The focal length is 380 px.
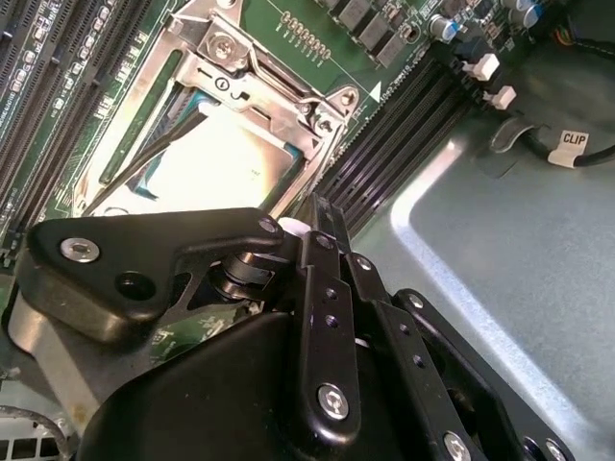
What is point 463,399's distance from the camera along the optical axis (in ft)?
0.304

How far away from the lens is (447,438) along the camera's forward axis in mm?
65

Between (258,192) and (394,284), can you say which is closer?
(258,192)

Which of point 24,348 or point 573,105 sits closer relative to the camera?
point 24,348

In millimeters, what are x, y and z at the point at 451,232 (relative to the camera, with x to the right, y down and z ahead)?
(66, 1, 174)

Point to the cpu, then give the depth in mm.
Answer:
[216, 153], 131 mm

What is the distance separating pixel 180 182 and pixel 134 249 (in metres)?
0.062

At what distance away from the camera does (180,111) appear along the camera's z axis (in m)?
0.120

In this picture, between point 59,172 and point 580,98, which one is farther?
point 580,98

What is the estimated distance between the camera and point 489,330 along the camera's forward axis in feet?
0.486

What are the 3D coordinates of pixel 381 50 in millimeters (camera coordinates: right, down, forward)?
(26, -62, 131)

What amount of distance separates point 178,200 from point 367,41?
0.281 feet

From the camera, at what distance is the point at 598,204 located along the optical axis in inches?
5.41

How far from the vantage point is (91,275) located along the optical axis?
0.211 ft

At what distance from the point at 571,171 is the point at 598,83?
3.5 cm

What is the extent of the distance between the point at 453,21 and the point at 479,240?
0.087 meters

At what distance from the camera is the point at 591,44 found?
0.144m

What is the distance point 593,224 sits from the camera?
0.137 meters
